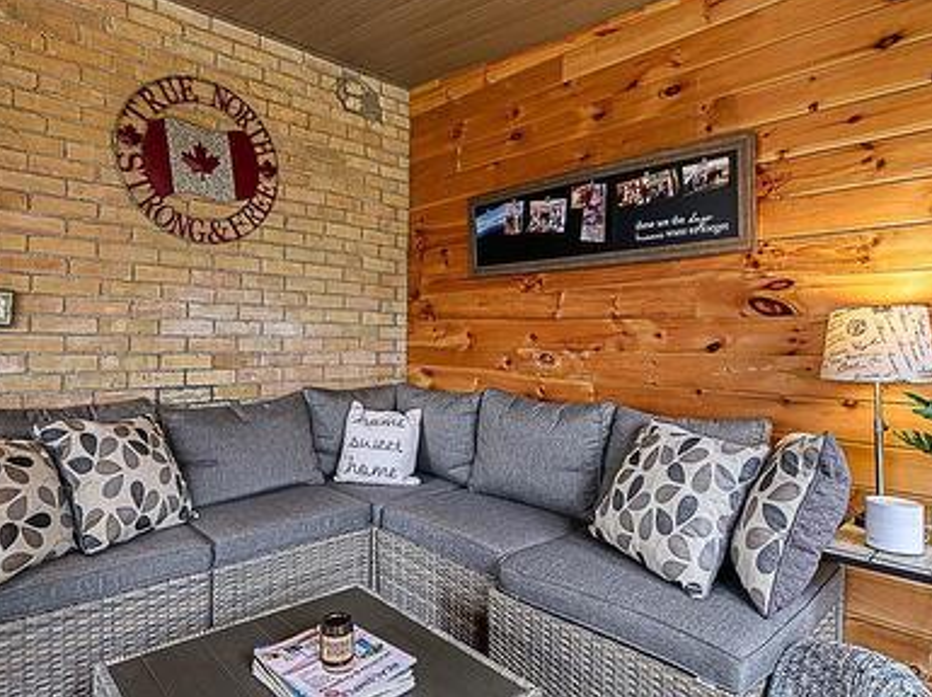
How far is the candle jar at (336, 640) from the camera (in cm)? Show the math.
Edges: (336, 612), (336, 669)
True size ≈ 13.1 cm
Apparent size = 669 - 612 = 57 px
Focal length ≈ 620 px
Distance = focal length * true size / apparent size = 620 * 13.1 / 57 = 142.5 cm
